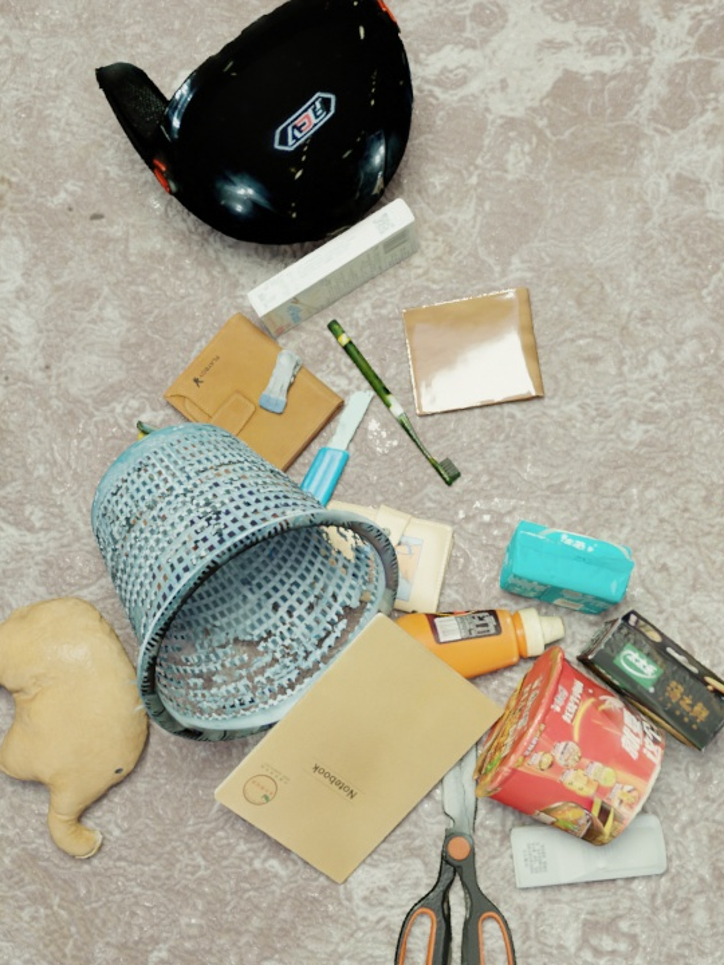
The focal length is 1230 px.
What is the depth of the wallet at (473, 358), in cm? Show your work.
Endpoints: (409, 361), (536, 341)
True size: about 11.4 cm
Apparent size = sqrt((536 - 409)^2 + (361 - 341)^2) = 129 px
Distance = focal length * true size / apparent size = 1230 * 11.4 / 129 = 108.7 cm
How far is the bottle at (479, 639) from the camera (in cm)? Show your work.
Endpoints: (401, 627), (563, 621)
True size: about 13.7 cm
Apparent size = sqrt((563 - 401)^2 + (627 - 621)^2) = 162 px
Distance = focal length * true size / apparent size = 1230 * 13.7 / 162 = 104.0 cm
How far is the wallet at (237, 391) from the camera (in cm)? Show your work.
Endpoints: (200, 351), (308, 446)
True size: about 12.9 cm
Apparent size = sqrt((308 - 200)^2 + (446 - 351)^2) = 144 px
Distance = focal length * true size / apparent size = 1230 * 12.9 / 144 = 110.2 cm
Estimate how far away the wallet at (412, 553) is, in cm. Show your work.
Endpoints: (332, 500), (434, 611)
True size: about 13.2 cm
Apparent size = sqrt((434 - 332)^2 + (611 - 500)^2) = 151 px
Distance = focal length * true size / apparent size = 1230 * 13.2 / 151 = 107.5 cm
